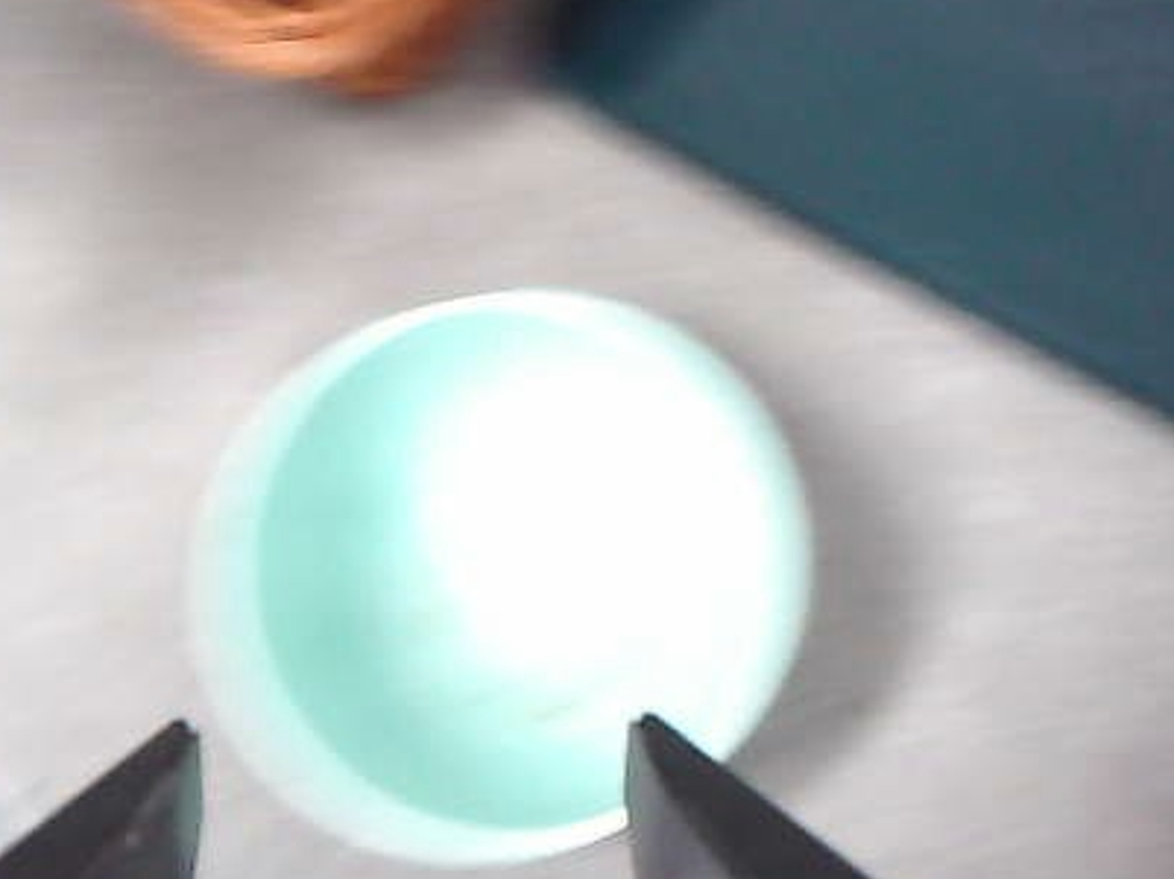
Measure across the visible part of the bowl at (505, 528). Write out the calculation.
True span ≈ 11.9 cm
Edge pixels: (432, 305), (567, 848)
Span in the image = √((567 − 432)² + (848 − 305)²) = 560 px
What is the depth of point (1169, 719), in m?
0.274
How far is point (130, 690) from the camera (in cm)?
34.6
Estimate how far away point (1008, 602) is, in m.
0.291
